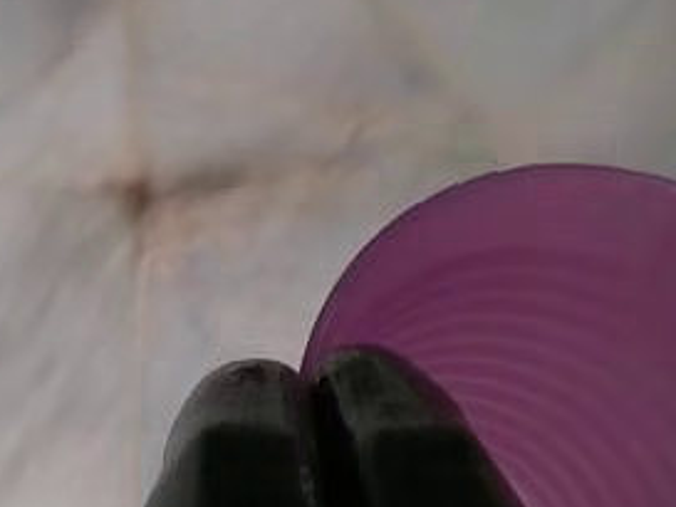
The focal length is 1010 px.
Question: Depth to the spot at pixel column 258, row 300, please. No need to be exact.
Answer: 72cm

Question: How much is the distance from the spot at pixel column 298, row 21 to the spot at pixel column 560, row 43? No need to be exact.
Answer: 20cm

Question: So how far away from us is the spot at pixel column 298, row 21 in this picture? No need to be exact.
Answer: 78cm

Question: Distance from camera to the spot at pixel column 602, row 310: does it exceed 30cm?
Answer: Nope

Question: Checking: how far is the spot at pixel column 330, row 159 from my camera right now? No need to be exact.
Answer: 74cm

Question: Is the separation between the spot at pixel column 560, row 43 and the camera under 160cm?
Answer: Yep

